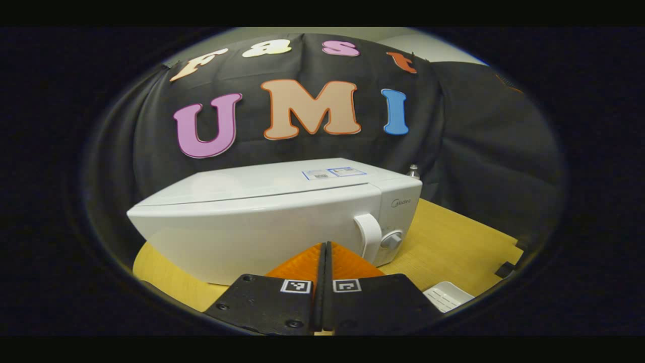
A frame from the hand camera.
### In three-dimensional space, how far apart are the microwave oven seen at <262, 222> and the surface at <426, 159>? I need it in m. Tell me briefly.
About 0.851 meters.

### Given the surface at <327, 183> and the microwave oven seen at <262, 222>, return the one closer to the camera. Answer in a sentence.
The microwave oven seen at <262, 222> is closer.

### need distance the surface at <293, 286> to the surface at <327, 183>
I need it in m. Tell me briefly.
Best guess: 0.148 meters.

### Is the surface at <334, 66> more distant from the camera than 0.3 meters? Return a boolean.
True

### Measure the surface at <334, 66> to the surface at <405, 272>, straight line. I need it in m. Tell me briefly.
About 0.800 meters, straight-line.

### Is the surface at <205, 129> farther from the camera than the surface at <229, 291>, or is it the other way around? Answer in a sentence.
The surface at <205, 129> is deeper.

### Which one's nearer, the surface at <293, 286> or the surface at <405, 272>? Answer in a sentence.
I'd say the surface at <293, 286>.

